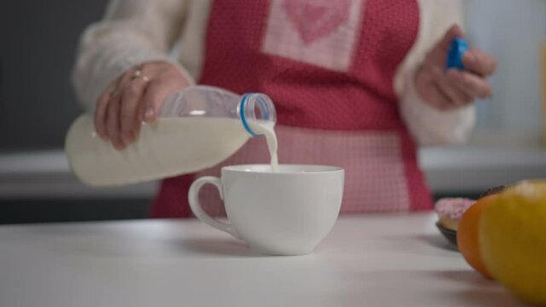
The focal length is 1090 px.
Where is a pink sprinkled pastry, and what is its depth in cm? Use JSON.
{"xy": [452, 211], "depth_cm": 95.4}
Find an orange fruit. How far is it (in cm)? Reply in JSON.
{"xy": [473, 234], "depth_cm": 81.3}
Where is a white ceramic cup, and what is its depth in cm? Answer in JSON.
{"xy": [275, 205], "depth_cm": 89.2}
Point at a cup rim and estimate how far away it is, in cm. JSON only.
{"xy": [281, 170], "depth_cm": 98.8}
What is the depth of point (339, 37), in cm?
123.4
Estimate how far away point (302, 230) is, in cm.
90.3
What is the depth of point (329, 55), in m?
1.233
